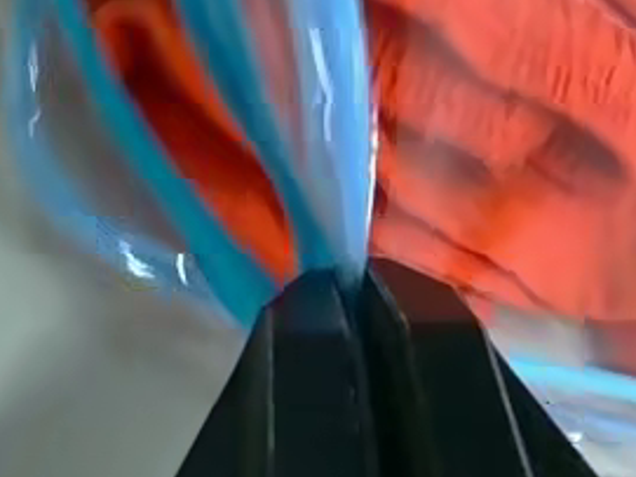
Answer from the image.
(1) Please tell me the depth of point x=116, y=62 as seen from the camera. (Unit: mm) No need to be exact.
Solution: ~131 millimetres
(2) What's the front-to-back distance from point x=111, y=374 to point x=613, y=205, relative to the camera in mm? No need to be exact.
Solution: ~26 millimetres
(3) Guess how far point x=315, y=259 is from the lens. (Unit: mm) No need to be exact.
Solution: ~94 millimetres
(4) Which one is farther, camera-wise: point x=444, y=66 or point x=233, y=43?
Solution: point x=444, y=66
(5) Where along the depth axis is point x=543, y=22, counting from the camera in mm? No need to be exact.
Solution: ~162 millimetres
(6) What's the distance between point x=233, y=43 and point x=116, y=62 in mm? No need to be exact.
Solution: ~37 millimetres
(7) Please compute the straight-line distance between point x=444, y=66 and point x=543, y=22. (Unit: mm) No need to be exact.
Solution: ~23 millimetres
